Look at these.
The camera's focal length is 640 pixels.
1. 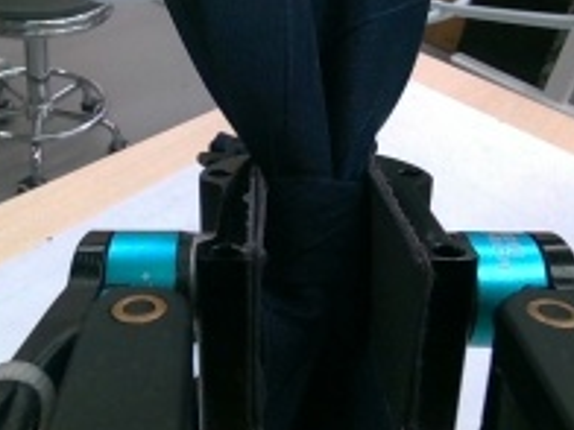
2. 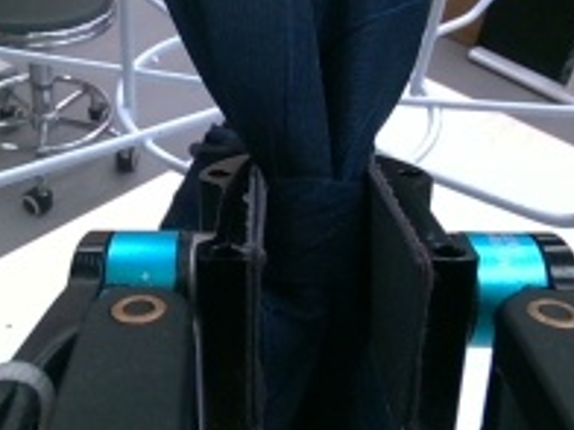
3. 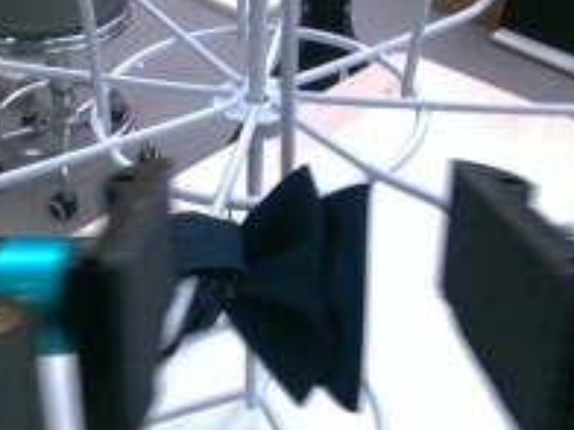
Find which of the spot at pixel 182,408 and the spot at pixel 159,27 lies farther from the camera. spot at pixel 159,27
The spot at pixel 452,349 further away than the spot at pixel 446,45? no
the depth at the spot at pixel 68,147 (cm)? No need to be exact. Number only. 142
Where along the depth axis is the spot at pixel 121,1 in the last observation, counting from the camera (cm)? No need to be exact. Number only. 122
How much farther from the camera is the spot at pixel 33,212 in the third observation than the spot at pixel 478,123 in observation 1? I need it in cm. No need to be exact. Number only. 78
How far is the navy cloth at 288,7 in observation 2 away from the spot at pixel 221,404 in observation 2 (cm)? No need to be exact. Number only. 5
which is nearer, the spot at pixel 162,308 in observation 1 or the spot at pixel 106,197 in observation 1 spot at pixel 162,308 in observation 1
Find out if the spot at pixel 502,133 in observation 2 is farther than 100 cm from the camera no
